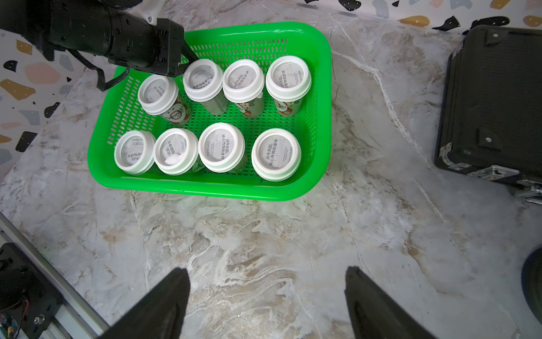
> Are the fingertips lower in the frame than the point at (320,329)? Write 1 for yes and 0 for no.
0
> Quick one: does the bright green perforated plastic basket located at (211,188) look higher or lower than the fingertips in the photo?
higher
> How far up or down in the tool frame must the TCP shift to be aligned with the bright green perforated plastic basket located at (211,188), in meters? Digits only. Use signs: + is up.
-0.047
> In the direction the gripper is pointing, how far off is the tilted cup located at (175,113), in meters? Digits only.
0.299
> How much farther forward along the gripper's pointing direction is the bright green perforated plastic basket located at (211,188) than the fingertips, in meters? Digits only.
0.150
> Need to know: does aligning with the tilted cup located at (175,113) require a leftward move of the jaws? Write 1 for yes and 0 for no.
1
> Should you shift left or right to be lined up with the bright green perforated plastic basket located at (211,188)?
left
